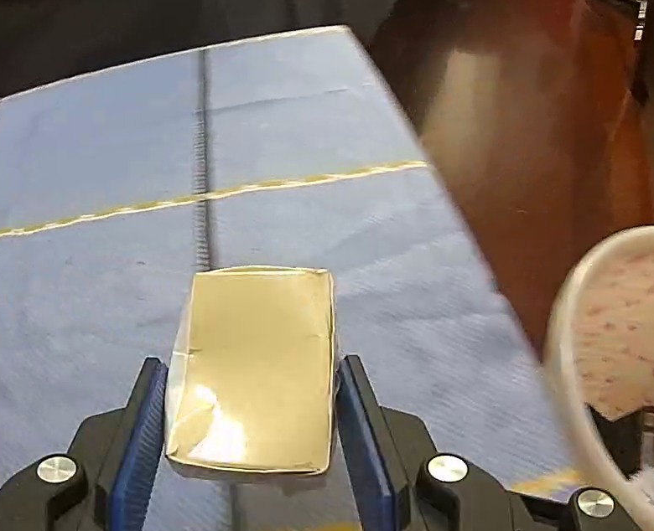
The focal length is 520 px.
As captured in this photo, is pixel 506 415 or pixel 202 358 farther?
pixel 506 415

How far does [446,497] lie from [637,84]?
1.373 metres

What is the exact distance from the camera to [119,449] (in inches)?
3.14

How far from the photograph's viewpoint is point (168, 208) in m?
0.233

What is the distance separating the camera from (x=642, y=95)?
1062mm

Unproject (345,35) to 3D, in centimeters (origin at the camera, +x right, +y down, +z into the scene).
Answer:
(1.6, -16.0, 33.5)

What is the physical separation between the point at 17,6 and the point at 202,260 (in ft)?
1.786

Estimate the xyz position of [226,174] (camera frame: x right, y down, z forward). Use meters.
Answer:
(-0.049, -0.044, 0.245)

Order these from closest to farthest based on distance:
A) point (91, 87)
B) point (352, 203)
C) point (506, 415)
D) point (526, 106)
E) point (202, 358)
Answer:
point (202, 358) < point (506, 415) < point (352, 203) < point (91, 87) < point (526, 106)

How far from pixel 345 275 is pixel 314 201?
4.4 cm

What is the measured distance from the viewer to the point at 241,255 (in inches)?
8.36

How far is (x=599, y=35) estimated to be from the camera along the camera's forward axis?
4.510ft

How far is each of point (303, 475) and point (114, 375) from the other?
0.106 metres

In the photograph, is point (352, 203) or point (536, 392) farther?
point (352, 203)

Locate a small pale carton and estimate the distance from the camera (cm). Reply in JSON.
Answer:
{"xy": [257, 377], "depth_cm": 11.3}

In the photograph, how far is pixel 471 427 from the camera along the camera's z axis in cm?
16.2

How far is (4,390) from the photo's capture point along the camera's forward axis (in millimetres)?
172

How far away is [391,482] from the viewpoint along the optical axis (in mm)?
78
